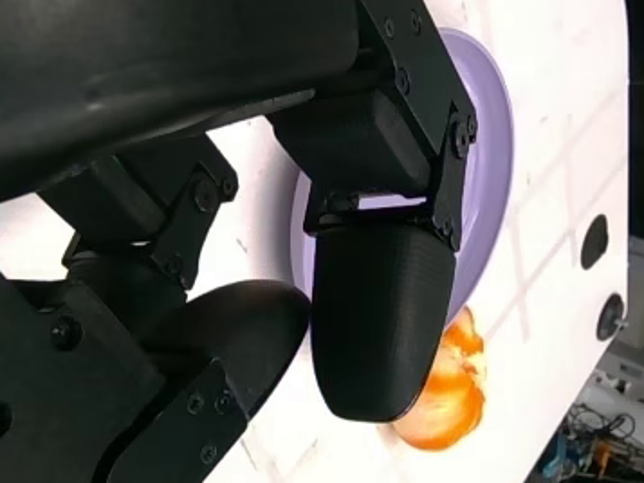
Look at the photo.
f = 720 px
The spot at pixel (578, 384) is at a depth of 79 centimetres.
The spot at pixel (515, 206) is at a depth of 55 centimetres.
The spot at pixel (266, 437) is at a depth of 40 centimetres.
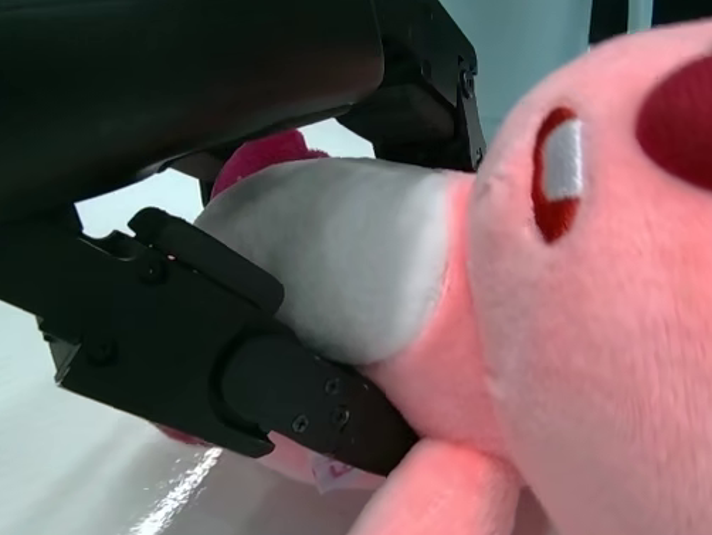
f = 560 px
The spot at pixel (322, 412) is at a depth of 9 centimetres.
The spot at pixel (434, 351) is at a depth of 9 centimetres.
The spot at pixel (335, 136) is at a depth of 32 centimetres.
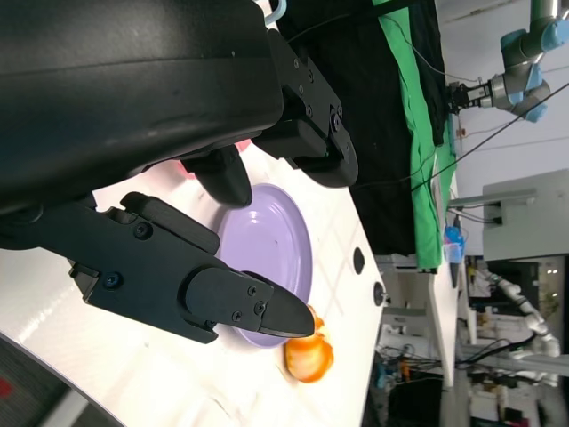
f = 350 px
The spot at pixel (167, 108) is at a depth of 6 centimetres.
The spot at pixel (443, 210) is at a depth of 131 centimetres.
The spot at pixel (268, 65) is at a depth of 9 centimetres.
